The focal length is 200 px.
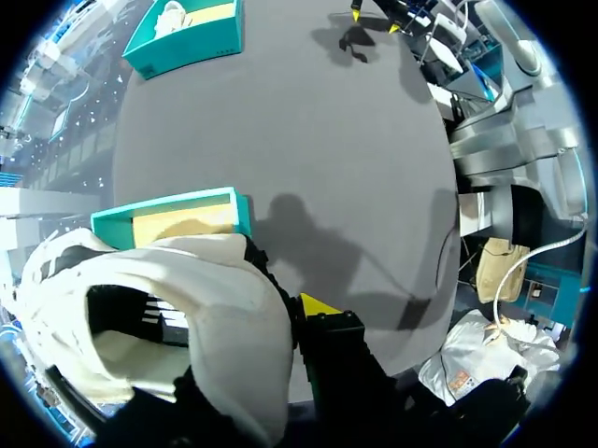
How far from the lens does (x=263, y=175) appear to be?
39.2 centimetres

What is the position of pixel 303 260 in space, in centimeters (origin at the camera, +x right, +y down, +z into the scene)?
(2.1, 7.8, 40.9)

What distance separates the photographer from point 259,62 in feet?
1.232

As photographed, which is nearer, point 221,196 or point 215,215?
point 221,196

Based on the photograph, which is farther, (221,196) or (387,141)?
(387,141)

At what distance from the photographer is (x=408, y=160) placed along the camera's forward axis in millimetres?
428

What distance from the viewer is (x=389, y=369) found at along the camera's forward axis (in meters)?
0.461

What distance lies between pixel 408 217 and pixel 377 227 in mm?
97

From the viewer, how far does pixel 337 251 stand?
41.6cm

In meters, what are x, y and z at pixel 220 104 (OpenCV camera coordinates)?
(-0.168, -0.274, 0.372)

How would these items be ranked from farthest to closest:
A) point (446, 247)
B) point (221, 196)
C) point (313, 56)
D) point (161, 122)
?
point (446, 247)
point (313, 56)
point (161, 122)
point (221, 196)

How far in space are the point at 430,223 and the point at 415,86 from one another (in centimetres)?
44.1

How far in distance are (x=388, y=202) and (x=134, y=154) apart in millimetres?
633

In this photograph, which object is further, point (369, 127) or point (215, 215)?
point (369, 127)

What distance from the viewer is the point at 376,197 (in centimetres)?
42.1

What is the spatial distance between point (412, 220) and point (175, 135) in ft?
1.994

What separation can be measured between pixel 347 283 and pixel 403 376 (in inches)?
20.09

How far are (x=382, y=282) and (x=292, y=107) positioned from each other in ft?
1.516

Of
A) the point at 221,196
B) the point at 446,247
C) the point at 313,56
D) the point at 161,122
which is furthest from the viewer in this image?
the point at 446,247

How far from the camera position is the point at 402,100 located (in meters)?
0.422

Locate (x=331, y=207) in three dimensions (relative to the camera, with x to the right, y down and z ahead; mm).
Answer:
(80, -33, 410)

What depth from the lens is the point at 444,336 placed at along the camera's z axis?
1.581ft

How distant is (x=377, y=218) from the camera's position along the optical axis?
0.423 m
